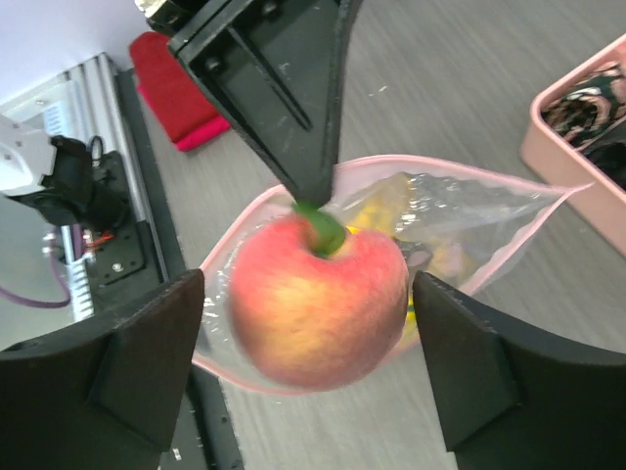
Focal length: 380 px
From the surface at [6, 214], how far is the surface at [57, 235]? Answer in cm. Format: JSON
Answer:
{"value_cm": 11.5}
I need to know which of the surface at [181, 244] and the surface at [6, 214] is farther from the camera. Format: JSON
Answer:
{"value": "surface at [6, 214]"}
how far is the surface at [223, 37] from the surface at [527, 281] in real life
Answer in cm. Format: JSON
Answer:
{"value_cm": 38.6}
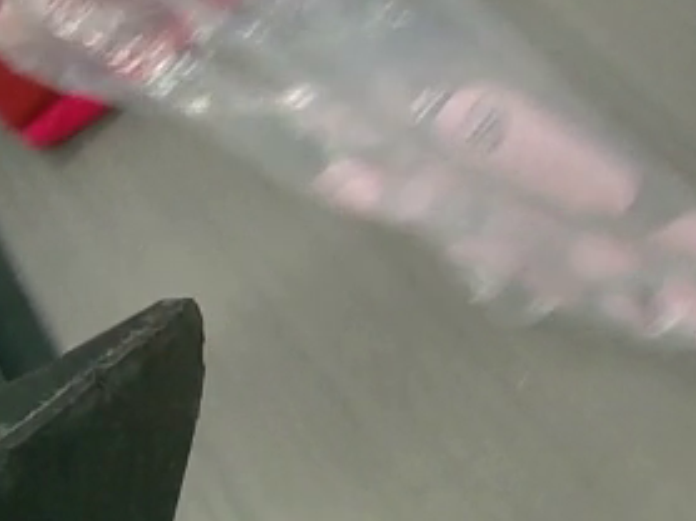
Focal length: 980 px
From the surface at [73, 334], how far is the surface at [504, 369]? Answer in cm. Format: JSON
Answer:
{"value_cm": 22.2}
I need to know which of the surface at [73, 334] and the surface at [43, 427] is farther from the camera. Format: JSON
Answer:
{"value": "surface at [73, 334]"}
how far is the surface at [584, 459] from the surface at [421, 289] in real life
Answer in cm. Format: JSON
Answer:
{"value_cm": 11.4}
